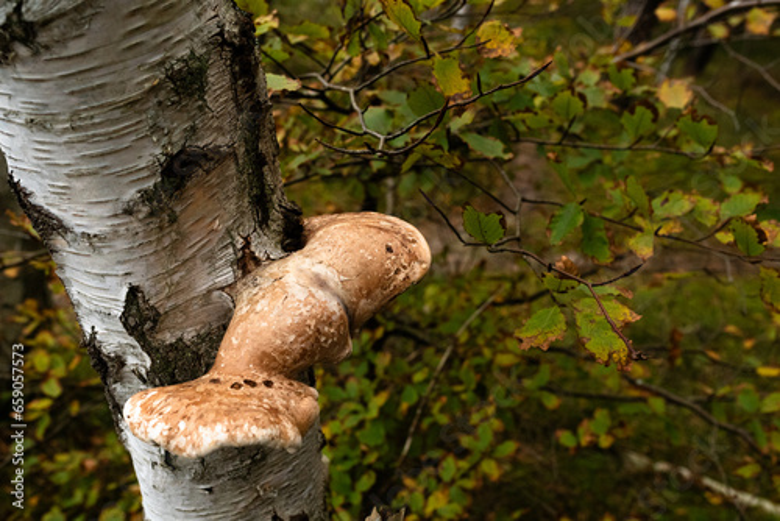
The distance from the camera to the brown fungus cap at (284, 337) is 0.405 m.
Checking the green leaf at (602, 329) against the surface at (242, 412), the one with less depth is the surface at (242, 412).
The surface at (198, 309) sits 0.437 m from the camera.
